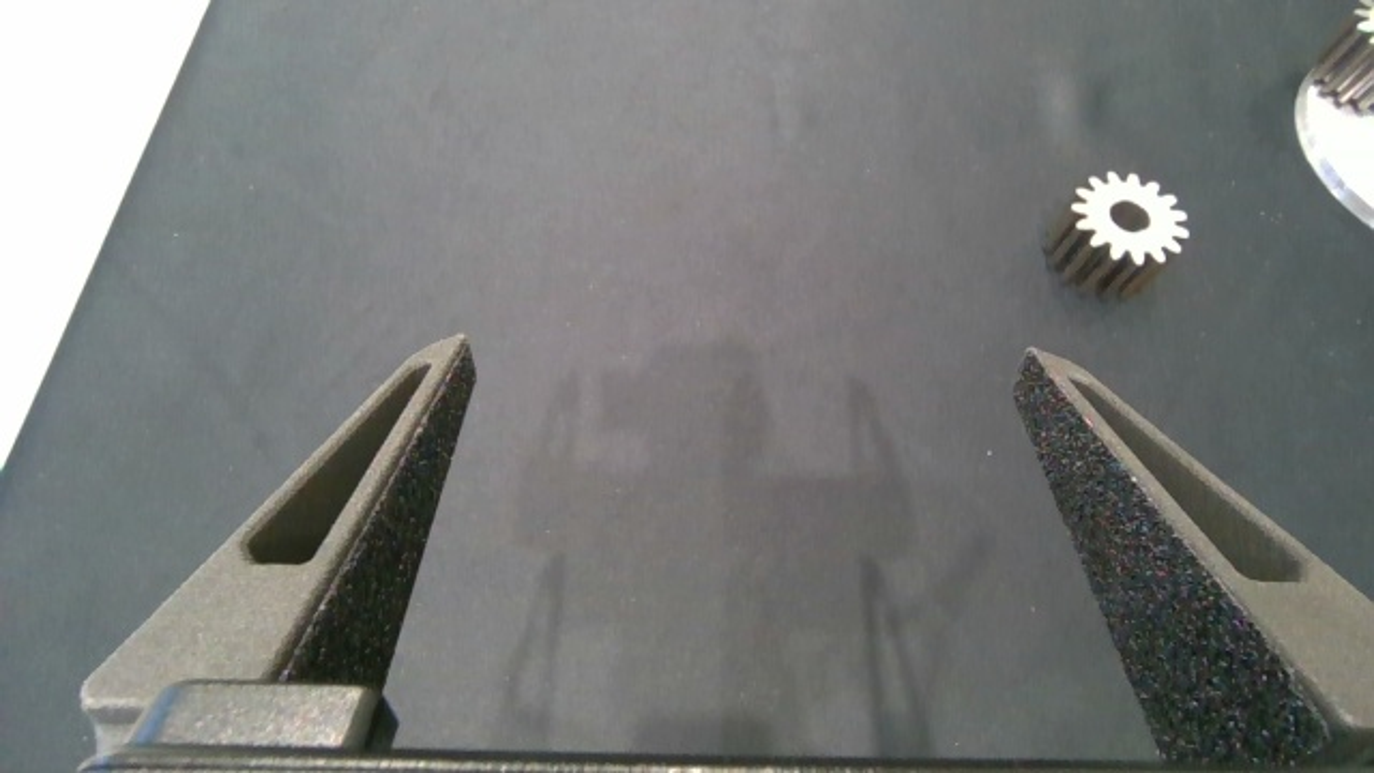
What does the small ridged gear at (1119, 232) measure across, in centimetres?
4
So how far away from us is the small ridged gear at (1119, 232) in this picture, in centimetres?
26
